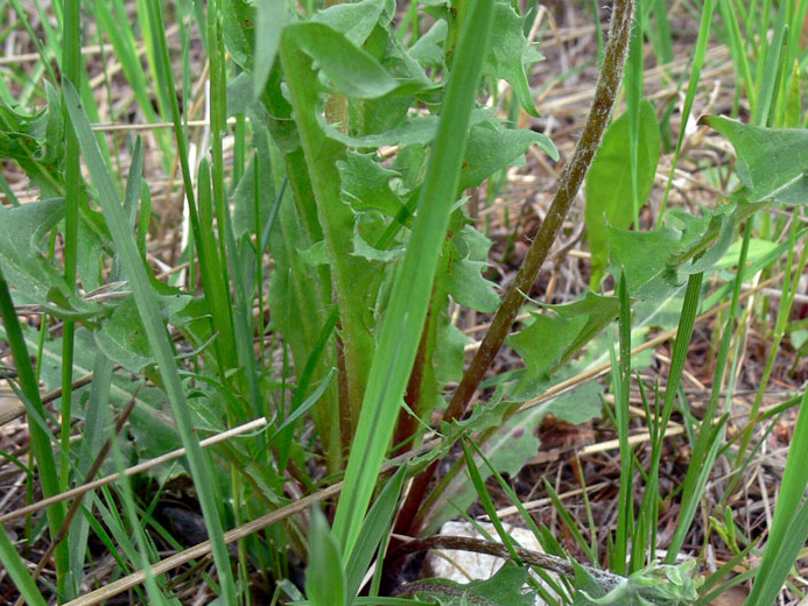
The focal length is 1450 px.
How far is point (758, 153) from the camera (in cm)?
22.7
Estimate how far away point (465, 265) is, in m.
0.25
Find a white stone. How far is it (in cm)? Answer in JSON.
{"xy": [472, 562], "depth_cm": 27.0}
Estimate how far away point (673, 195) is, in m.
0.36
